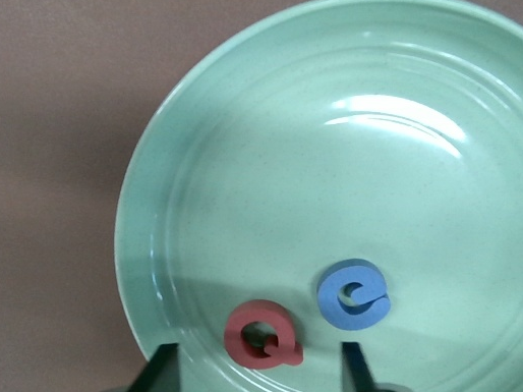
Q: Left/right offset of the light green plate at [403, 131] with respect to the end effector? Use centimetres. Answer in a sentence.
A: The left-right offset of the light green plate at [403, 131] with respect to the end effector is 5.9 cm to the right.
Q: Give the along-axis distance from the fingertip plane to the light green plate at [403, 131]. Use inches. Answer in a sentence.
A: Only counting the approach direction, the light green plate at [403, 131] is forward of the fingertip plane by 0.2 in.
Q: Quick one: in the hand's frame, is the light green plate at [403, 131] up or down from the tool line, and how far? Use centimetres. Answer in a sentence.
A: The gripper's vertical error to the light green plate at [403, 131], expressed in its own frame, is 9.4 cm up.
